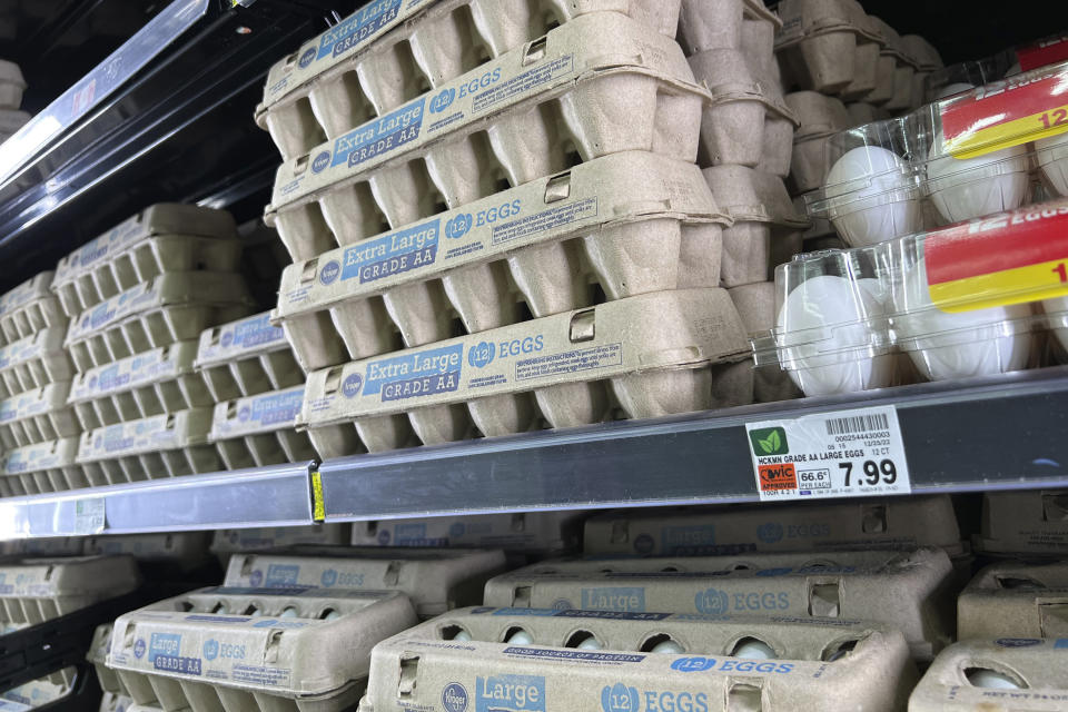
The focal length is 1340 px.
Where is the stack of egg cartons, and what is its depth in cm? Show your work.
Pixel: (148, 339)
Edge pixels: (128, 480), (168, 204)
Size in pixels = sqrt((168 - 128)**2 + (480 - 204)**2) = 279 px
Real size ~ 25.9 cm
Distance = focal length * real size / size in pixels = 1340 * 25.9 / 279 = 124.4 cm
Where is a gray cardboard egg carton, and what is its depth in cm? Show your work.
Pixel: (754, 589)
Edge pixels: (491, 582), (951, 595)
Size in pixels = sqrt((951 - 491)**2 + (595 - 582)**2) = 460 px
Real size ~ 26.7 cm
Distance = focal length * real size / size in pixels = 1340 * 26.7 / 460 = 77.8 cm
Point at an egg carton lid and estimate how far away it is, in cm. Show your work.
Pixel: (498, 238)
Edge pixels: (278, 292), (699, 175)
Size in pixels = sqrt((699 - 278)**2 + (292 - 175)**2) = 437 px
Real size ~ 25.9 cm
Distance = focal length * real size / size in pixels = 1340 * 25.9 / 437 = 79.4 cm
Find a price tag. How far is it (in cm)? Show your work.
Pixel: (830, 455)
Edge pixels: (754, 457), (903, 453)
Size in pixels = sqrt((903 - 754)**2 + (457 - 453)**2) = 149 px
Real size ~ 7.1 cm
Distance = focal length * real size / size in pixels = 1340 * 7.1 / 149 = 63.9 cm
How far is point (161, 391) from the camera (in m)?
1.221
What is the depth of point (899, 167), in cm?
73.5
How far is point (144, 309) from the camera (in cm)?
121.7
